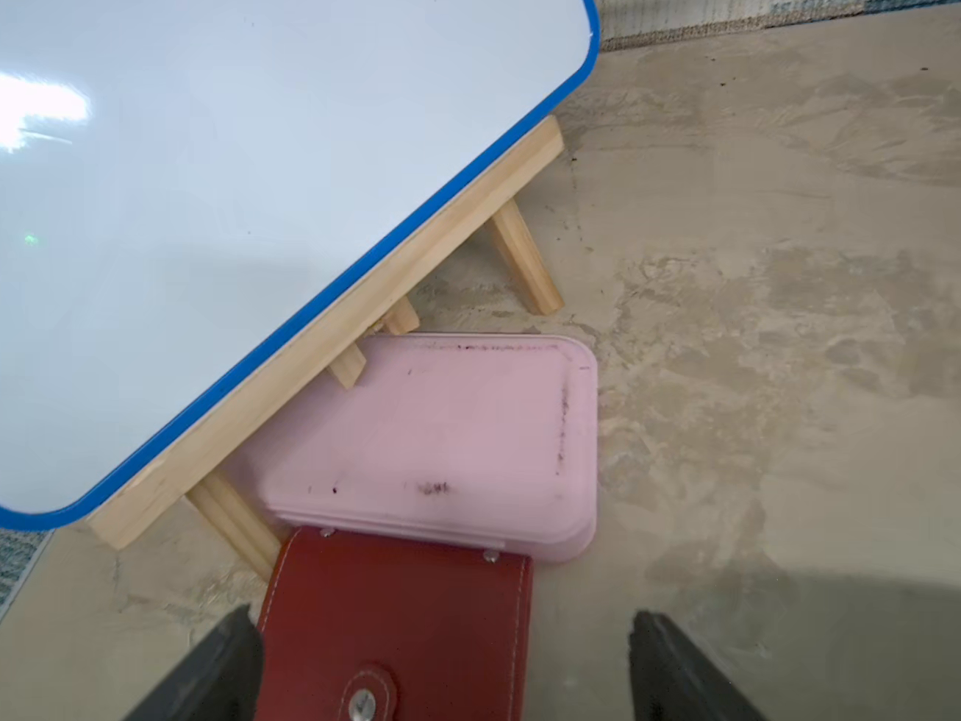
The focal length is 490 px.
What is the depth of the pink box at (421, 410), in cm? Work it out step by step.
Physical span ≈ 9.1 cm
Endpoints: (403, 536), (432, 334)
Span in pixels = sqrt((432 - 403)^2 + (536 - 334)^2) = 204 px
Depth = focal length * physical span / span in pixels = 490 * 9.1 / 204 = 21.9 cm
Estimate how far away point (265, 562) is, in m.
0.20
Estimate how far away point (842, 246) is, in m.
0.25
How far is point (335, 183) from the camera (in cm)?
17.8
